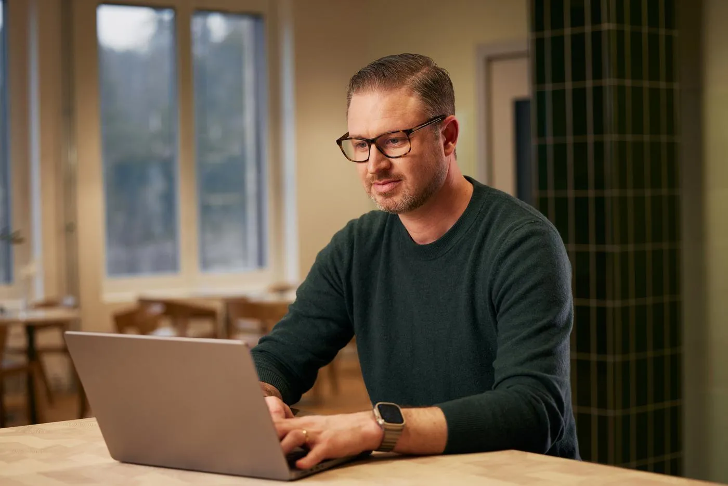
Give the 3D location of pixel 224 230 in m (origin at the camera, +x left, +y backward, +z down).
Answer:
(1.26, -8.20, -0.12)

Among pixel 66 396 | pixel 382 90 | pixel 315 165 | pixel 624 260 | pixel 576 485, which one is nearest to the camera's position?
pixel 576 485

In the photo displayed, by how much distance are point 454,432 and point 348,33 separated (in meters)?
7.03

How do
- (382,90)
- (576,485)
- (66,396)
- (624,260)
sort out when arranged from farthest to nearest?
1. (66,396)
2. (624,260)
3. (382,90)
4. (576,485)

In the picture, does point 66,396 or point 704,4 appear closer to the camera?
point 704,4

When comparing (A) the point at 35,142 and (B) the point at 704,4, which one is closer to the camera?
(B) the point at 704,4

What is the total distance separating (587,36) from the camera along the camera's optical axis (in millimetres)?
3885

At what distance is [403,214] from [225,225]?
649 centimetres

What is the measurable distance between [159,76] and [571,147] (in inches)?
187

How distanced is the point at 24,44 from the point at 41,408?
285 centimetres

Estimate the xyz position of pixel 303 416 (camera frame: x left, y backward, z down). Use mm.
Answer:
(97, -1462, 280)

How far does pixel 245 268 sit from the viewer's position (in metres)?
8.30

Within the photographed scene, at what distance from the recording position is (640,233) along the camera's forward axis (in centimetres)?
395

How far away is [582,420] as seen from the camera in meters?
3.96

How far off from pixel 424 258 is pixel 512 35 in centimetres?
507

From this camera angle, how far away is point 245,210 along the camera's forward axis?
8.34 metres

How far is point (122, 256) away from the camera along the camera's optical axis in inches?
299

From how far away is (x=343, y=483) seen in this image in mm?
1257

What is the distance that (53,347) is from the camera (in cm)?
674

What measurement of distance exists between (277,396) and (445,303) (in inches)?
15.1

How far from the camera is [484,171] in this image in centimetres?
682

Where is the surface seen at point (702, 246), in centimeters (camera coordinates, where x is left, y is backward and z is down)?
(-155, -414, 2)
